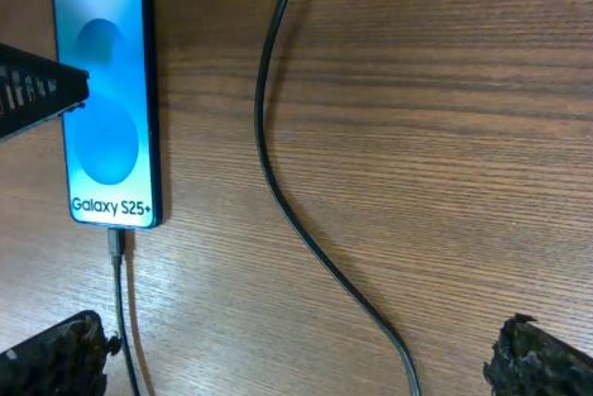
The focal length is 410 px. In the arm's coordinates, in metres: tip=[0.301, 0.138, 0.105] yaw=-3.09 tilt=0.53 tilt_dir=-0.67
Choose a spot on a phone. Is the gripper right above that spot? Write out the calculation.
Phone: pixel (101, 1)
Going straight down, the gripper lands at: (401, 239)
Gap right in the picture ≈ -0.188 m
Gap up in the picture ≈ 0.136 m
Picture right, in the arm's axes = (cos(yaw), sin(yaw)) = (cos(-3.09), sin(-3.09)) = (-0.999, -0.052)
Picture up, in the arm's axes = (-sin(yaw), cos(yaw)) = (0.052, -0.999)
Move = gap right × picture right + gap up × picture up = -0.188 × (-0.999, -0.052) + 0.136 × (0.052, -0.999) = (0.195, -0.126) m
Target = tip + move = (0.301, 0.138) + (0.195, -0.126) = (0.496, 0.012) m
Distance to move = √(0.195² + (-0.126)²) = 0.232 m
Lined up (within 0.02 m)? 0.232 ≥ 0.02, so no
